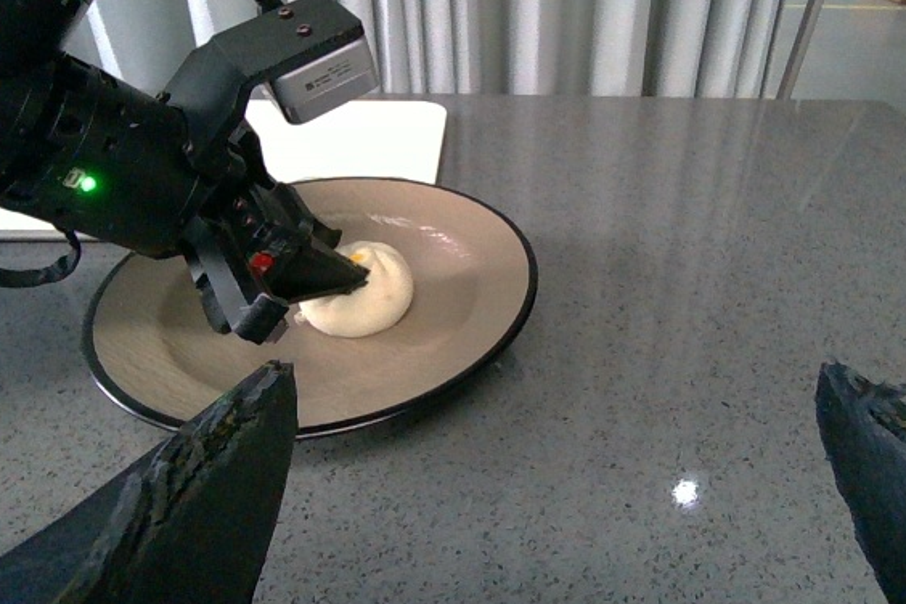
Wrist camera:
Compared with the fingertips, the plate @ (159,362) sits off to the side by 15.6 cm left.
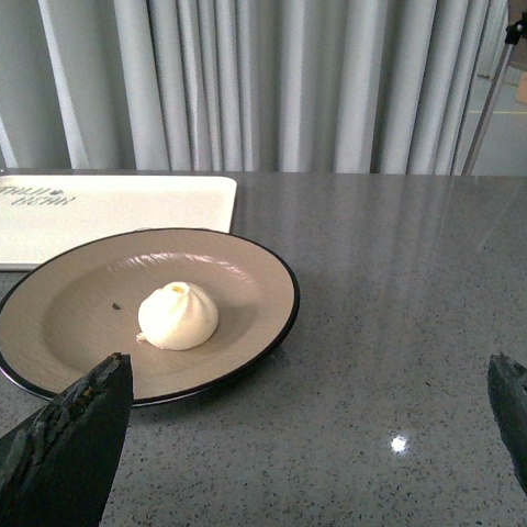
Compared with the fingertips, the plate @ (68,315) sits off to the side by 16.2 cm left.
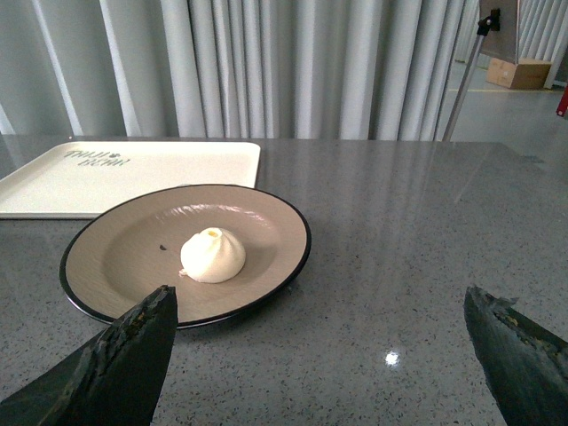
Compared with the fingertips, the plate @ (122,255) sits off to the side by 16.4 cm left.
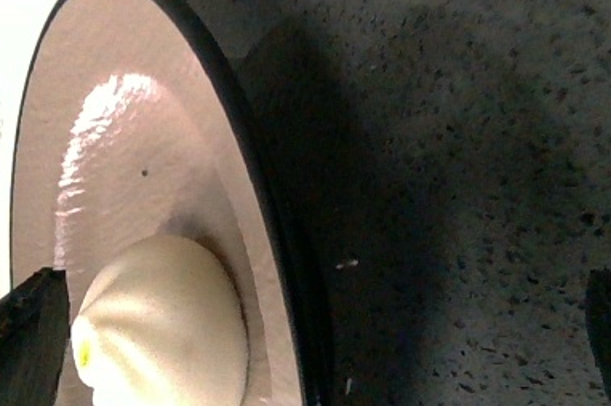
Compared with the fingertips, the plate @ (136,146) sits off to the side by 5.1 cm left.
